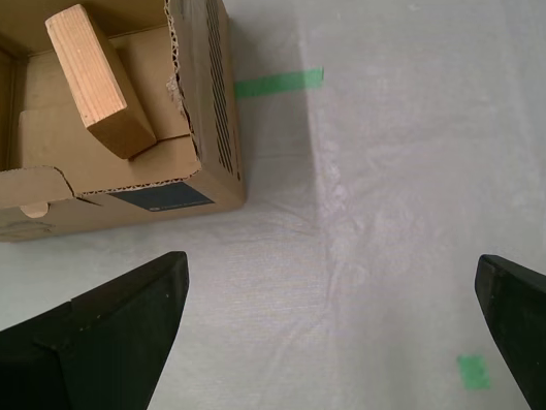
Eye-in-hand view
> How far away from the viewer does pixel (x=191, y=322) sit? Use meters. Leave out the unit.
0.34
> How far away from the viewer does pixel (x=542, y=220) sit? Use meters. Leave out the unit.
0.31
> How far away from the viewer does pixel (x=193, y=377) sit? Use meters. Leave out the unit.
0.33
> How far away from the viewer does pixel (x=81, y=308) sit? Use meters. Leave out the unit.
0.07
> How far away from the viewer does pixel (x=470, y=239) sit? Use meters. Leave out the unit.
0.32
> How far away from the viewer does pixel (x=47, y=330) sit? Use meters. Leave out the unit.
0.07
